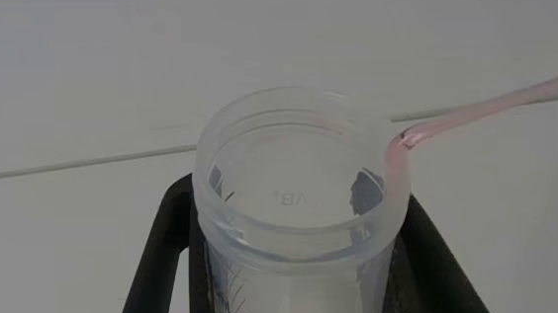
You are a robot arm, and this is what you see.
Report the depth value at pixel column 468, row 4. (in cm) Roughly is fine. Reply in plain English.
The camera's distance to pixel column 468, row 4 comes out to 44 cm.
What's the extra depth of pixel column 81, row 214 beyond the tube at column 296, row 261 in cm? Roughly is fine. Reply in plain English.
The difference in camera distance, pixel column 81, row 214 minus the tube at column 296, row 261, is 32 cm.
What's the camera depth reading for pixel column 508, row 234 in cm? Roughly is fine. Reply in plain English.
In this image, the depth of pixel column 508, row 234 is roughly 35 cm.
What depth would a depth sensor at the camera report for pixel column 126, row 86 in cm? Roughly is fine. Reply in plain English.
In camera coordinates, pixel column 126, row 86 has a depth of 46 cm.
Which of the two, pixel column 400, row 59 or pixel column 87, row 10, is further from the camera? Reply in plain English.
Between pixel column 400, row 59 and pixel column 87, row 10, the more distant from the lens is pixel column 87, row 10.
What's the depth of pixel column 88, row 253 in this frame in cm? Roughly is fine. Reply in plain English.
Looking through the camera, pixel column 88, row 253 is about 40 cm away.
